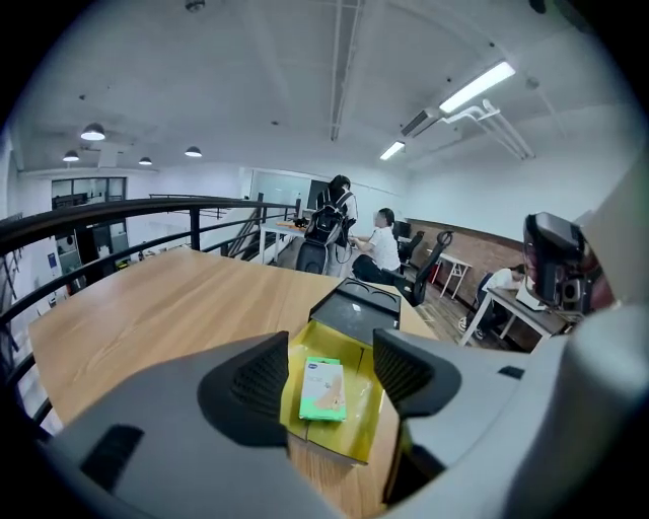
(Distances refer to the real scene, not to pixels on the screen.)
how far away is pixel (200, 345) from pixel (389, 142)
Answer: 532.9 cm
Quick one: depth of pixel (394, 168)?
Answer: 463.2 cm
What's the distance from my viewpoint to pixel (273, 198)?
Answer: 626.8 cm
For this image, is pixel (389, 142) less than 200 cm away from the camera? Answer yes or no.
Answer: No
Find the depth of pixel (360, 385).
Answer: 23.9 cm
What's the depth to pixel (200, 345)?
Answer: 24.5 cm
